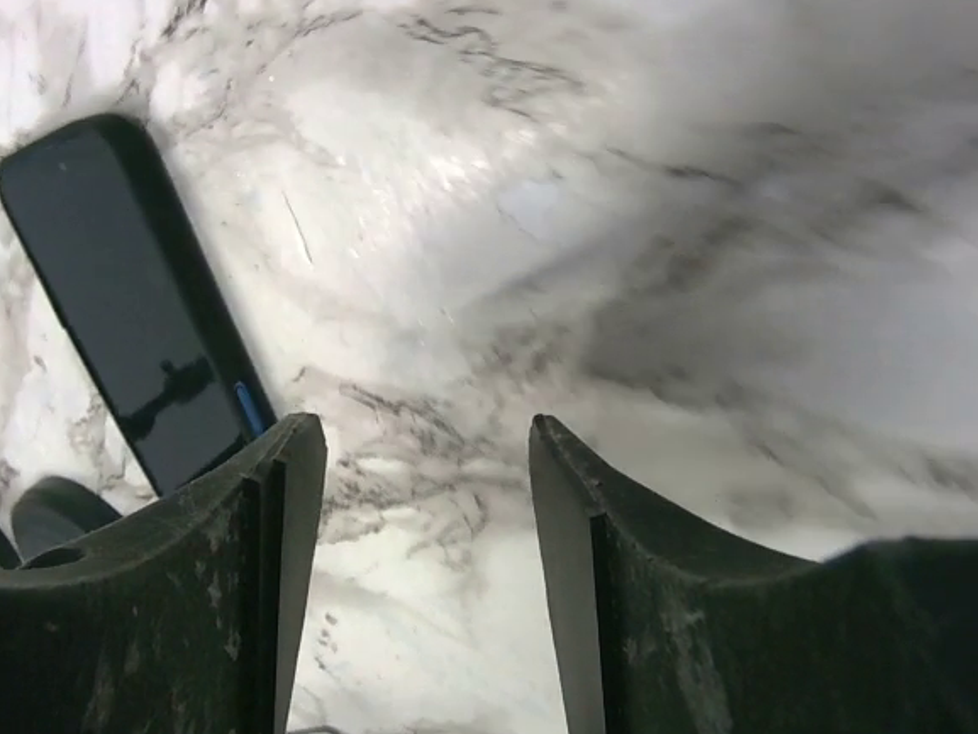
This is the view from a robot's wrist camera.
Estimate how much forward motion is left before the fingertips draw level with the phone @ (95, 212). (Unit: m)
Roughly 0.080 m
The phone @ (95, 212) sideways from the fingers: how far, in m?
0.102 m to the left
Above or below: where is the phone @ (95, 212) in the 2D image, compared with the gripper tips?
Above
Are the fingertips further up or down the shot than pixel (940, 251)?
Down
